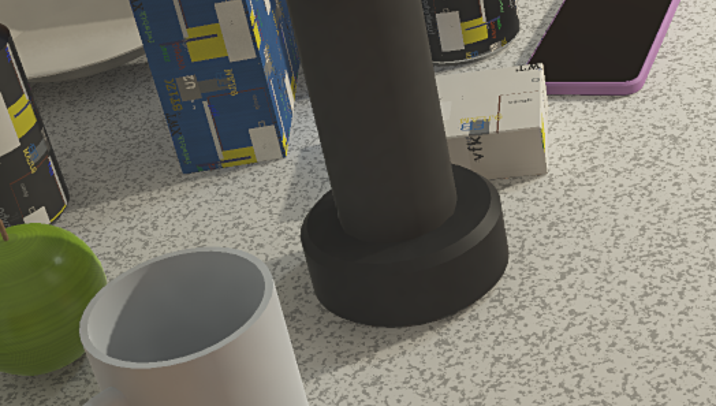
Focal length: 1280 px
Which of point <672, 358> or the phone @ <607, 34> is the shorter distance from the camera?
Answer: point <672, 358>
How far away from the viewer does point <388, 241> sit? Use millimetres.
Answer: about 562 millimeters
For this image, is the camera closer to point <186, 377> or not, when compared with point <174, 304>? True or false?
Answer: true
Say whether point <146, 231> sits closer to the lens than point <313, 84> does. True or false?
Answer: false
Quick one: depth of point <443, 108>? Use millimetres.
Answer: about 674 millimeters
